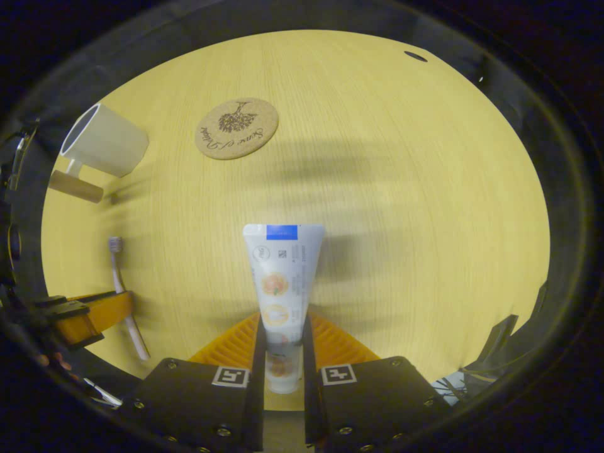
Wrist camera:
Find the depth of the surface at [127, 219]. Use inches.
The camera is 7.0 in from the surface at [127, 219].

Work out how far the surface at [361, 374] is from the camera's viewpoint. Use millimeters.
63 mm from the camera.

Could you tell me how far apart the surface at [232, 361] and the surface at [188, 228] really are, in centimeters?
It comes to 13.8 cm.

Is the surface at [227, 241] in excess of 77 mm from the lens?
Yes.

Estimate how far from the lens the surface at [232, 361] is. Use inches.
It's roughly 3.0 in from the lens.

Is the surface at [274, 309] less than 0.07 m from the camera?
No.

